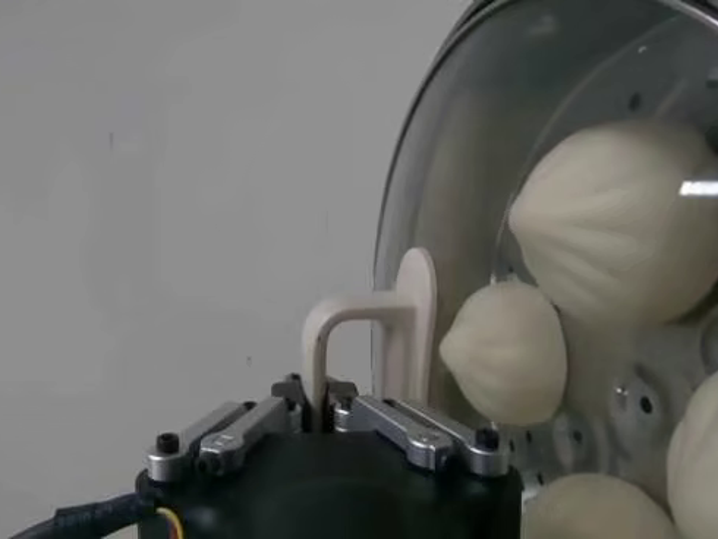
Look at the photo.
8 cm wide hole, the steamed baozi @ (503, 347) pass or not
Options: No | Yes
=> Yes
